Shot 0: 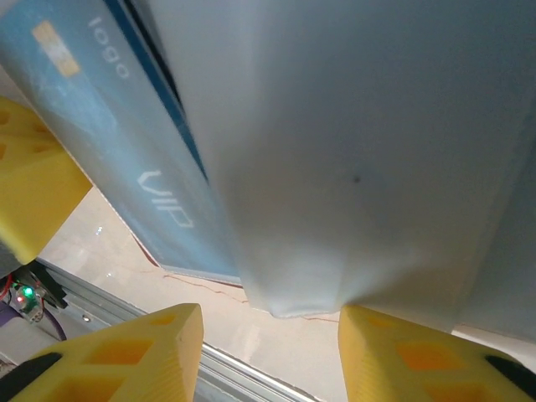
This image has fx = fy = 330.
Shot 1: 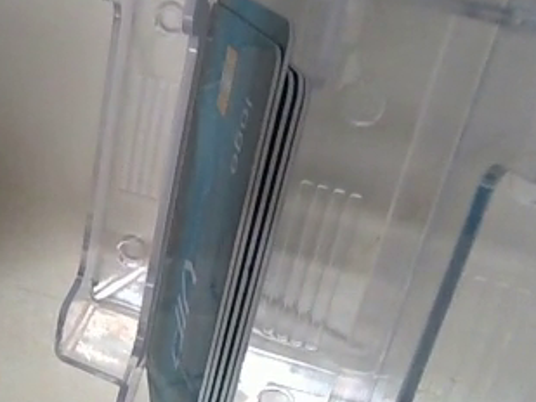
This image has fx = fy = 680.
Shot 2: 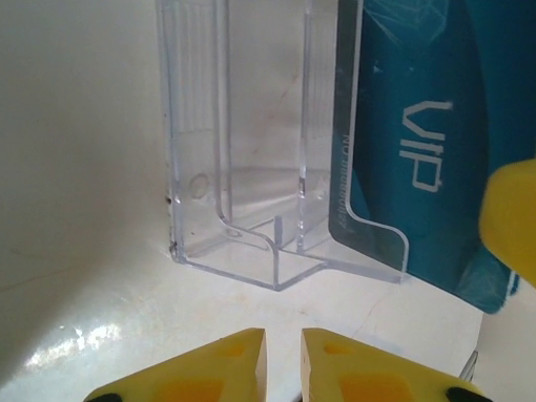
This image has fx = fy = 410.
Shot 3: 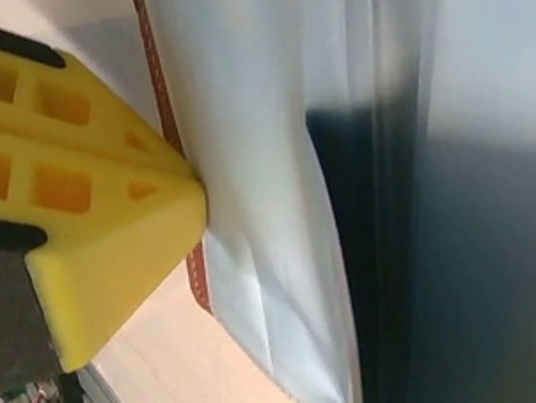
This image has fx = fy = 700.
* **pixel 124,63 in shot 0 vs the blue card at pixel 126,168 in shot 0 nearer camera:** pixel 124,63 in shot 0
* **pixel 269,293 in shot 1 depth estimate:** 18 cm
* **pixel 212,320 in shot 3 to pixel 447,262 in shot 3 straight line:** 10 cm
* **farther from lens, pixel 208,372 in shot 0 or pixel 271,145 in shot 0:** pixel 208,372 in shot 0
